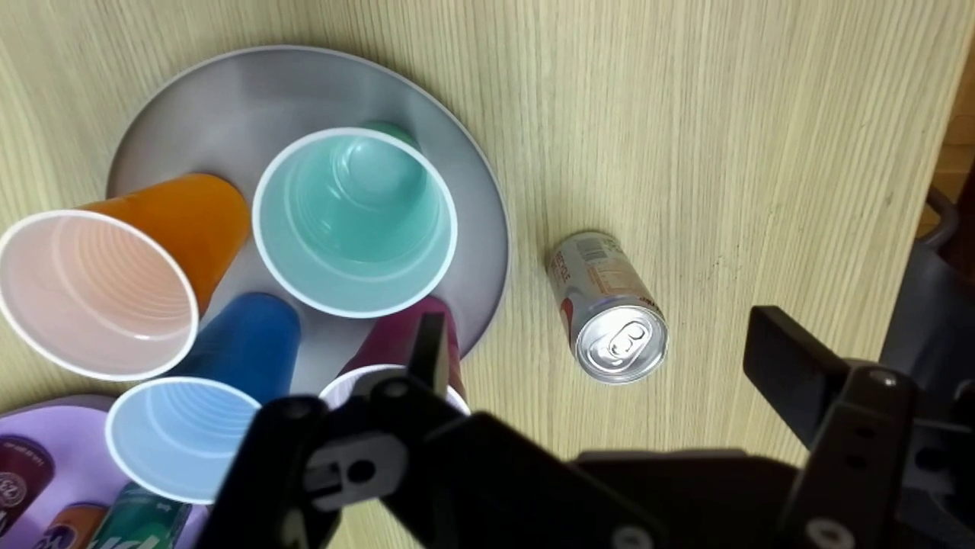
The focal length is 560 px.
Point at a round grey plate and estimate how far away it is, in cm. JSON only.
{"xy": [259, 96], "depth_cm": 34.3}
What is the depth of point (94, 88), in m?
0.34
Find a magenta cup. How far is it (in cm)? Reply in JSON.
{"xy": [384, 353], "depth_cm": 32.6}
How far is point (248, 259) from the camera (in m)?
0.39
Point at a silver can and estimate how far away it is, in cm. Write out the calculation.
Position in the image: (607, 306)
Edge pixels: (566, 330), (643, 284)
Size in the image = sqrt((643 - 566)^2 + (330 - 284)^2) = 90 px
Actual size ≈ 5.1 cm
Depth = focal length * actual size / size in the image = 560 * 5.1 / 90 = 31.7 cm
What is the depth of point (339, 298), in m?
0.28
